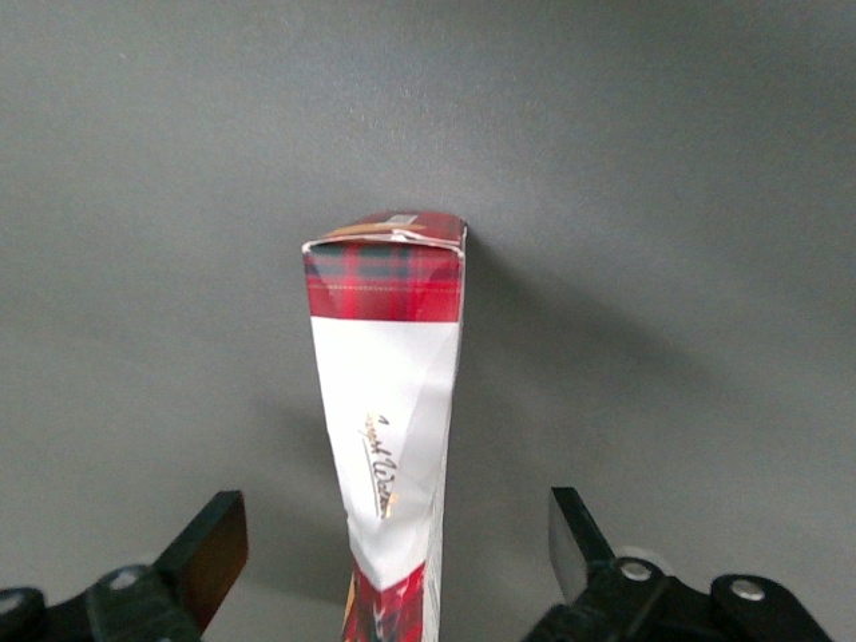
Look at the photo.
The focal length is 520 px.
From the wrist cam's viewpoint, getting the tool on the box at (387, 387) means going up.
